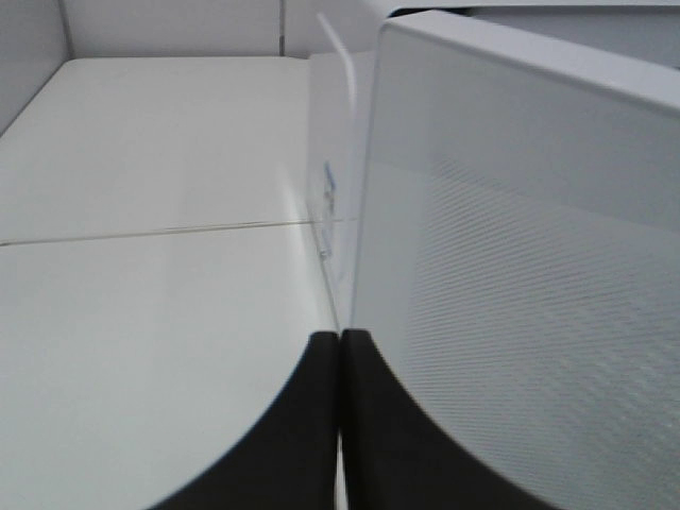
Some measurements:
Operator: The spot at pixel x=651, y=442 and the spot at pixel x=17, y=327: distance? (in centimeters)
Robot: 43.7 centimetres
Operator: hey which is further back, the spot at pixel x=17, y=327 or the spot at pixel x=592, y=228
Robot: the spot at pixel x=17, y=327
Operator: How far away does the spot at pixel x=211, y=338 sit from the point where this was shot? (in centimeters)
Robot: 41.7 centimetres
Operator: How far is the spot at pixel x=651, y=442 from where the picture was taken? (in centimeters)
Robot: 18.7 centimetres
